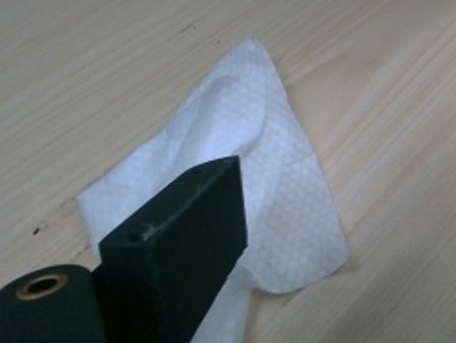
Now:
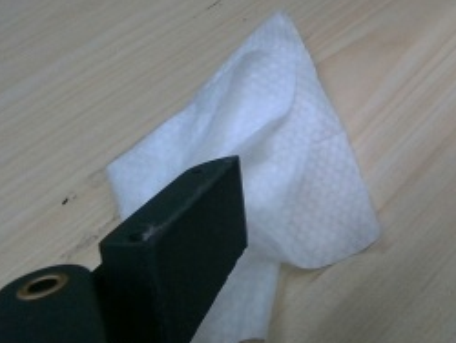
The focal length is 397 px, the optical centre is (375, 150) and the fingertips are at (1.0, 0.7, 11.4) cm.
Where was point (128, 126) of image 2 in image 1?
[101, 153]
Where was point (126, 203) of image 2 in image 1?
[97, 232]
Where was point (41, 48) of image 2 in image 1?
[13, 74]
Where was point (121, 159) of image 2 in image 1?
[92, 188]
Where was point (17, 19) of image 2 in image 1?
out of view
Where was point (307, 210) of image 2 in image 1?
[278, 234]
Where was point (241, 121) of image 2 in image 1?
[212, 146]
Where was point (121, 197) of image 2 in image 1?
[92, 227]
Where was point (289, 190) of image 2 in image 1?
[260, 215]
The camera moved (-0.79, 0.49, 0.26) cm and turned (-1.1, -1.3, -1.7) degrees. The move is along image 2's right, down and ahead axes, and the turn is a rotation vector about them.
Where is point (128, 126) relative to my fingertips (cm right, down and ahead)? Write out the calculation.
In image 1: (101, 153)
Lens distortion: small
Corrected for the turn = (101, 153) rotated by (1.1, 1.3, 1.7) degrees = (114, 138)
Disparity in x = 114 − 128 = -14 px
Pixels from centre = 114 − 375 = -261 px
Depth = (focal length × move right − pixels from centre × move ahead) ÷ disparity = (397 × (-0.79) − (-261) × 0.26) ÷ (-14) = (-313.63 − (-67.86)) ÷ (-14) = -245.77 ÷ (-14) = 17.6 cm
Right of the camera ≈ -11.1 cm
Down from the camera ≈ -1.0 cm
Offset = (right, down, depth) − fingertips = (-11.1, -1.0, 17.6) − (1.0, 0.7, 11.4) = (-12.1, -1.7, 6.2) cm
Is that point where the fingertips would close? no
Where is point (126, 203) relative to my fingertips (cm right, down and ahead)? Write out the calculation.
In image 1: (97, 232)
Lens distortion: small
Corrected for the turn = (97, 232) rotated by (1.1, 1.3, 1.7) degrees = (109, 215)
Disparity in x = 109 − 126 = -17 px
Pixels from centre = 109 − 375 = -266 px
Depth = (focal length × move right − pixels from centre × move ahead) ÷ disparity = (397 × (-0.79) − (-266) × 0.26) ÷ (-17) = (-313.63 − (-69.16)) ÷ (-17) = -244.47 ÷ (-17) = 14.4 cm
Right of the camera = (x − centre x) × depth ÷ focal length = (126 − 375) × 14.4 ÷ 397 = -9.0 cm
Down from the camera = (y − centre y) × depth ÷ focal length = (203 − 150) × 14.4 ÷ 397 = 1.9 cm
Offset = (right, down, depth) − fingertips = (-9.0, 1.9, 14.4) − (1.0, 0.7, 11.4) = (-10.0, 1.2, 3.0) cm
Is that point where the fingertips would close? no
